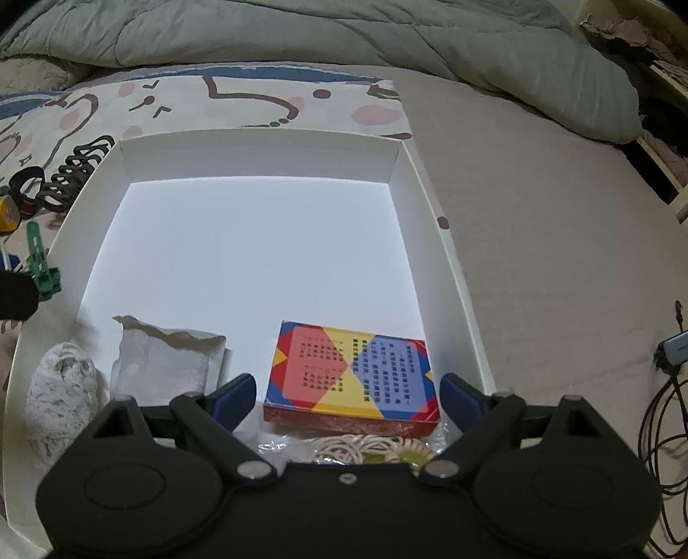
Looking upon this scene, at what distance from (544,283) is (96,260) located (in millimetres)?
425

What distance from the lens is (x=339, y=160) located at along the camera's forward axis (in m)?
0.28

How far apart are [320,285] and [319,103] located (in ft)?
0.95

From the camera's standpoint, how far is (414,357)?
7.21 inches

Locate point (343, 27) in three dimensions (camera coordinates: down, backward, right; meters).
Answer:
(-0.528, -0.458, -0.014)

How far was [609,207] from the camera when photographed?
44.0 centimetres

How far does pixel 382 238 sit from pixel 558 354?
19.6 centimetres

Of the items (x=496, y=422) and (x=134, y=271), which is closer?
(x=496, y=422)

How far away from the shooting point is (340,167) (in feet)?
0.92

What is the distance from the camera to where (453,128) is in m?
0.43

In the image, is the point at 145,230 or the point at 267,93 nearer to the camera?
the point at 145,230

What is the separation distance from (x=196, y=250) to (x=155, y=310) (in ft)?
0.19

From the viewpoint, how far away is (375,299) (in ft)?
0.75

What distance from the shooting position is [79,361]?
0.13 meters

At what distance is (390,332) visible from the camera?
21.7cm

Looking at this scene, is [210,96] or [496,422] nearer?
[496,422]

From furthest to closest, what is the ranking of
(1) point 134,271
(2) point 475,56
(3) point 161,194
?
(2) point 475,56 > (3) point 161,194 > (1) point 134,271

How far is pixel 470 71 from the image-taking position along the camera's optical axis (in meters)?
0.54

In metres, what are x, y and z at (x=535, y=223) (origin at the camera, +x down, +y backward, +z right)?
(-0.095, -0.347, 0.233)

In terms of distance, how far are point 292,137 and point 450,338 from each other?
21.0cm

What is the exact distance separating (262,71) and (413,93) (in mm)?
262

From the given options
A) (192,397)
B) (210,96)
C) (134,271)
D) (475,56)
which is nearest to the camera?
(192,397)

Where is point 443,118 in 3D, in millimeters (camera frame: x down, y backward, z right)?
(-294, -447, 151)
